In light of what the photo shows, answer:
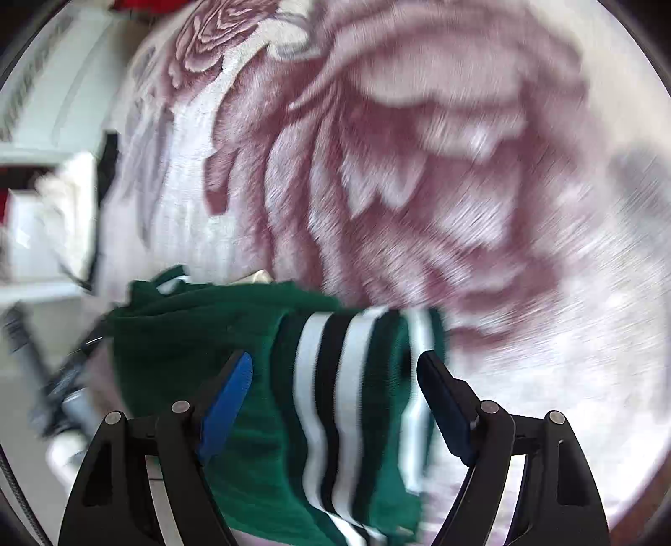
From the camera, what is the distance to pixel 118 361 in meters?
0.133

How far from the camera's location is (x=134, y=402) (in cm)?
13.1

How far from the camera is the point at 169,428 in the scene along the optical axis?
54 mm

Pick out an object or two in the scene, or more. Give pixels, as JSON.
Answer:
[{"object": "green garment", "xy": [269, 406]}]

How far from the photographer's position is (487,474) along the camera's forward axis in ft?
0.136

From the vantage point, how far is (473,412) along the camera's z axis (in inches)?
2.51

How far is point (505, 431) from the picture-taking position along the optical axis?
53mm
